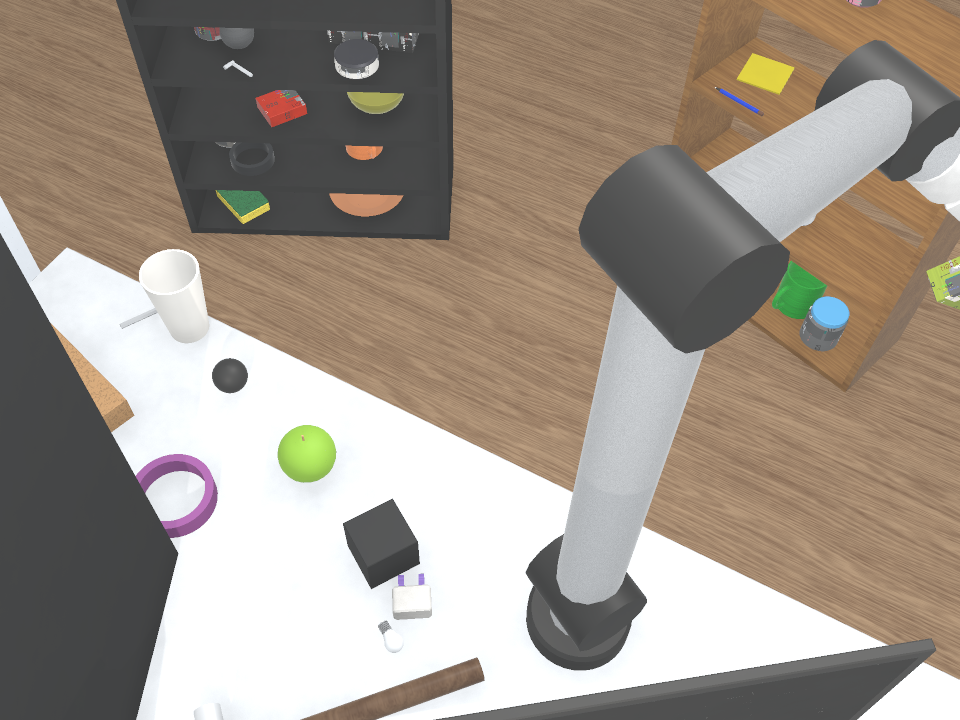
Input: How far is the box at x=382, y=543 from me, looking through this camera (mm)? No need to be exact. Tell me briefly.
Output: 1078 millimetres, roughly.
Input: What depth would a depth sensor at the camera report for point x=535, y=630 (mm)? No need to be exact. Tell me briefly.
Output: Roughly 1054 millimetres.
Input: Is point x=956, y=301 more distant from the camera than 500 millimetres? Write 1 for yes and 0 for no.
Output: 1
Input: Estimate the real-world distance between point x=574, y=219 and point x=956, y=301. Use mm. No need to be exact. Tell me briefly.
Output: It's about 1332 millimetres.
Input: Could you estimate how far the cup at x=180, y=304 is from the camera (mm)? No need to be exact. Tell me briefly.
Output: The cup at x=180, y=304 sits about 1220 millimetres away.
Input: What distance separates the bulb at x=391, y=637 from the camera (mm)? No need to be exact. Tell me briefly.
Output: The camera is 1061 millimetres from the bulb at x=391, y=637.
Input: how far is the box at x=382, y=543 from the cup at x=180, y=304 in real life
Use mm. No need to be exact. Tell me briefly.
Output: Looks like 392 millimetres.
